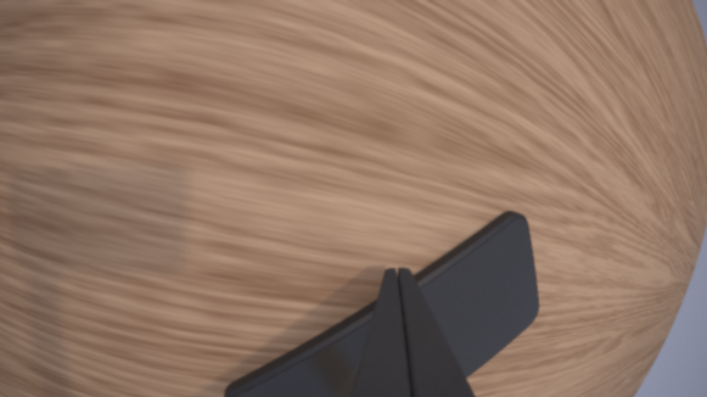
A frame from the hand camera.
[request] what's the forward distance to the spot at (610, 363) from the fingertips along the gripper's pointing direction
Measure in inches. Roughly is fine. Answer in JSON.
[reply] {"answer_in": 1}
[request] From the tips of the fingers, how far is it to the spot at (90, 6) (inches)? Roughly is fine. Answer in JSON.
[reply] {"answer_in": 6}
[request] left or right to line up w/ the phone? Answer in JSON.
[reply] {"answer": "right"}
[request] how much left or right till im lined up with the spot at (610, 363)
Measure in inches. Roughly is fine. Answer in JSON. Count right as positive.
[reply] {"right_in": 11}
